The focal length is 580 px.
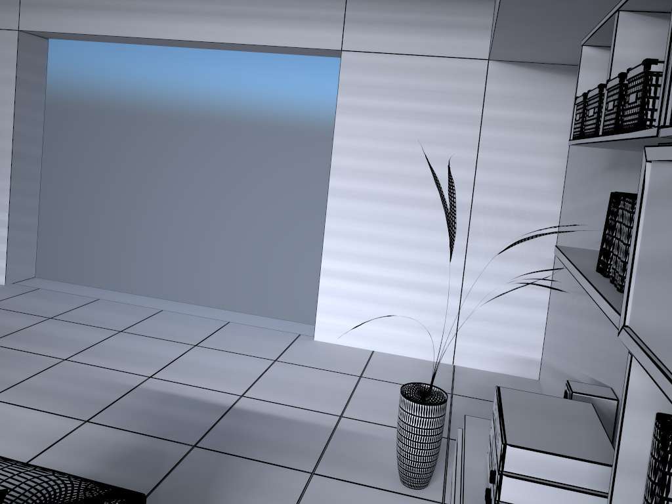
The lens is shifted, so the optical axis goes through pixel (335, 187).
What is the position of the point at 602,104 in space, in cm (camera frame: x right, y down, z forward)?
(82, -26, 179)

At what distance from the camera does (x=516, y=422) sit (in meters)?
1.82

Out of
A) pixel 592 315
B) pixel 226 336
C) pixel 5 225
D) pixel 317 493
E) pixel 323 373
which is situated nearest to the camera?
pixel 317 493

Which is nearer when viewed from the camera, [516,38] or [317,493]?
[317,493]

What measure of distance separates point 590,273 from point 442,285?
2.50m

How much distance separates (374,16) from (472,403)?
274cm

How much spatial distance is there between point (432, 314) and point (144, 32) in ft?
10.4

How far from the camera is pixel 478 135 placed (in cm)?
412

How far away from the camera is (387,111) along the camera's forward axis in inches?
168

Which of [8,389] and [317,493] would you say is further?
[8,389]

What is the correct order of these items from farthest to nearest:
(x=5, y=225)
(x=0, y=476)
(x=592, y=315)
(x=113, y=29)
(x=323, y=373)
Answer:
(x=5, y=225) → (x=113, y=29) → (x=323, y=373) → (x=592, y=315) → (x=0, y=476)

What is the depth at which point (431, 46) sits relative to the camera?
416 cm

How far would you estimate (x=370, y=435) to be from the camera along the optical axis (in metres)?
3.10

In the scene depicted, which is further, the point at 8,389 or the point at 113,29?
the point at 113,29

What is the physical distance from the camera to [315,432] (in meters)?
3.08

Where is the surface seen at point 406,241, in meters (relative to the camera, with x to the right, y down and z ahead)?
(0.52, 0.40, 4.28)

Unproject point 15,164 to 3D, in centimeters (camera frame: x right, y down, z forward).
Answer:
(-281, -20, 507)

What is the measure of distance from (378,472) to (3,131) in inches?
167

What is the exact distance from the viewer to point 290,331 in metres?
4.65

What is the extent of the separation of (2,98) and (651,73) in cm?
519

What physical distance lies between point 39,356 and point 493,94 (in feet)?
11.4

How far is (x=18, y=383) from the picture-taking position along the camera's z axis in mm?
3302

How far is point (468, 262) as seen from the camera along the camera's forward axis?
4.18m
